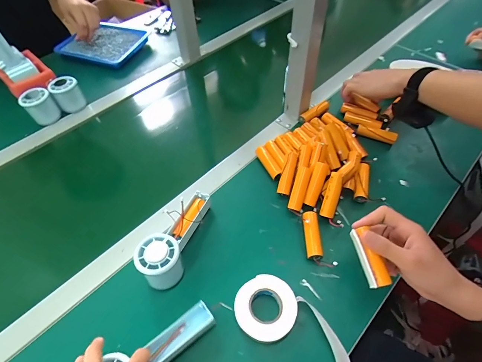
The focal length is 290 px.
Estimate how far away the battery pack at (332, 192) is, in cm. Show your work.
Edge pixels: (337, 171), (325, 217)
True size: about 7.4 cm
Size in pixels = sqrt((337 - 325)^2 + (217 - 171)^2) = 48 px
Depth = focal length * true size / size in pixels = 290 * 7.4 / 48 = 44.7 cm
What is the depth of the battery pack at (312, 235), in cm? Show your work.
Edge pixels: (309, 211), (315, 258)
True size: about 7.2 cm
Size in pixels = sqrt((315 - 309)^2 + (258 - 211)^2) = 47 px
Depth = focal length * true size / size in pixels = 290 * 7.2 / 47 = 44.4 cm
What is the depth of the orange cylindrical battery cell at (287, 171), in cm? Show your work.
Edge pixels: (294, 151), (282, 194)
True size: about 7.5 cm
Size in pixels = sqrt((294 - 282)^2 + (194 - 151)^2) = 45 px
Depth = focal length * true size / size in pixels = 290 * 7.5 / 45 = 48.3 cm
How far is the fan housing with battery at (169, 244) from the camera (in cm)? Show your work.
Edge pixels: (197, 191), (158, 290)
True size: about 15.6 cm
Size in pixels = sqrt((197 - 158)^2 + (290 - 191)^2) = 106 px
Depth = focal length * true size / size in pixels = 290 * 15.6 / 106 = 42.7 cm
